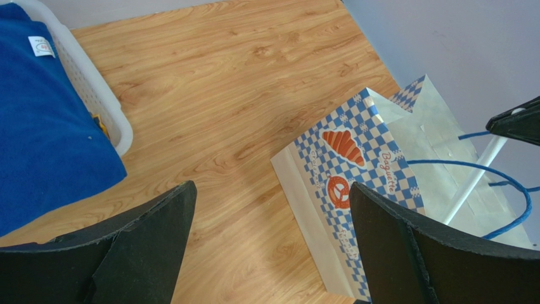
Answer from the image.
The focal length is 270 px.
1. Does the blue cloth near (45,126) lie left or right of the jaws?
left
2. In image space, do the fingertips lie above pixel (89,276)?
yes
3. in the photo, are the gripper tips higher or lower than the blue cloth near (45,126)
lower
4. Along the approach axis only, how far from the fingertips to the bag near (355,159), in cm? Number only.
14.9
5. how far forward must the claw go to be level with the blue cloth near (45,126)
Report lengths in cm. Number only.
14.8
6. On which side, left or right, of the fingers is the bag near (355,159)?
right
